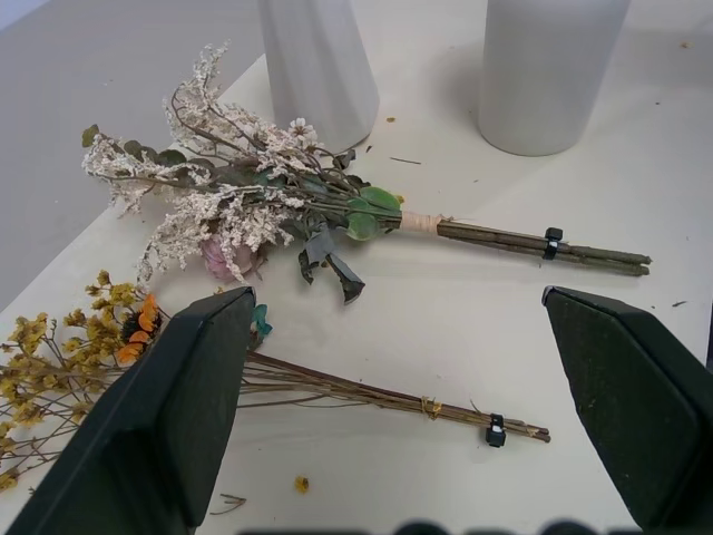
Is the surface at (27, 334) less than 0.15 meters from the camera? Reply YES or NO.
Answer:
NO.
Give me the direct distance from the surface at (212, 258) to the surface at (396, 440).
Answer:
Best guess: 0.143 meters.
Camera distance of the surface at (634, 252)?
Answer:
About 0.246 meters from the camera.
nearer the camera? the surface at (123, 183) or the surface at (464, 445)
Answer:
The surface at (464, 445), it seems.
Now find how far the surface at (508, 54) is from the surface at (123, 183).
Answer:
0.236 meters or so.
